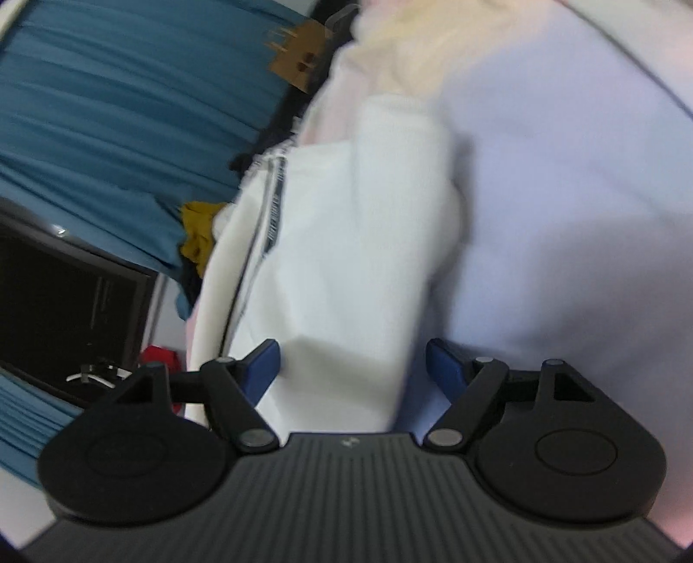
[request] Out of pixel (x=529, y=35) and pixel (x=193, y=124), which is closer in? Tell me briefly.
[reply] Should be pixel (x=529, y=35).
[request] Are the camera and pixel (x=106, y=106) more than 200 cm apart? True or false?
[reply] False
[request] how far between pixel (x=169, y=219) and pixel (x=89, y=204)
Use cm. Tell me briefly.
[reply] Estimated: 42.1 cm.
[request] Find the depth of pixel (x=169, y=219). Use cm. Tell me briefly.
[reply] 122.6 cm or so.
